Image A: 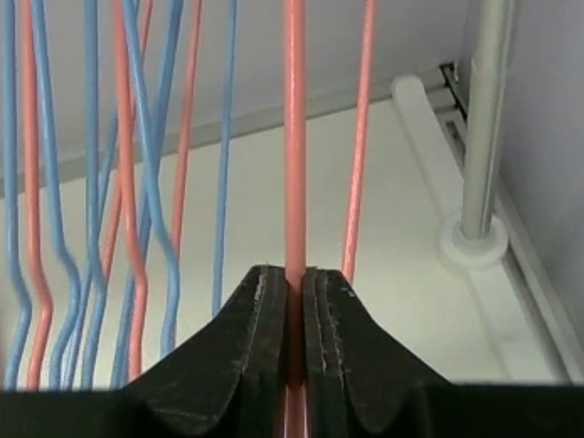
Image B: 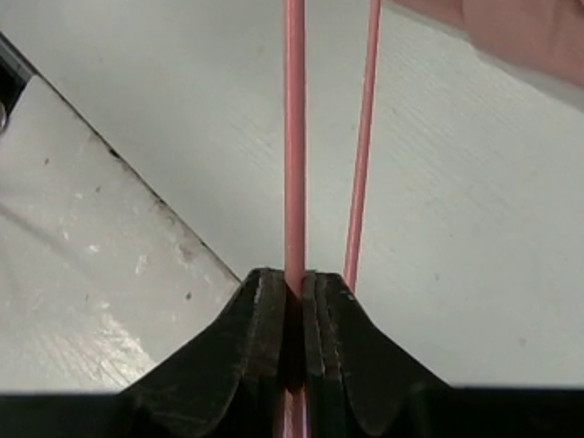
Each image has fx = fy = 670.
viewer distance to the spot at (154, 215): 45.1 centimeters
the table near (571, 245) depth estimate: 33.3 centimeters
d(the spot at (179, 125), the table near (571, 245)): 25.2 centimeters
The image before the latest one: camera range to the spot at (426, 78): 69.6 centimeters
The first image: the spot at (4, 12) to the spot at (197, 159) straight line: 23.9 centimeters
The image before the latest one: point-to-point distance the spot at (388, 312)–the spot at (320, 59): 25.5 centimeters
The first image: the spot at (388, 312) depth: 56.6 centimeters
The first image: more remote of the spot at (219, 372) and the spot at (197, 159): the spot at (197, 159)
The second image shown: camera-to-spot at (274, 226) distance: 41.0 centimeters
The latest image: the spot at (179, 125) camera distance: 43.9 centimeters
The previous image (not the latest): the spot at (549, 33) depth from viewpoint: 49.5 centimeters
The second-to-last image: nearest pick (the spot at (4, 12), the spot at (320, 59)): the spot at (4, 12)
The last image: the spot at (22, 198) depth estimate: 50.8 centimeters
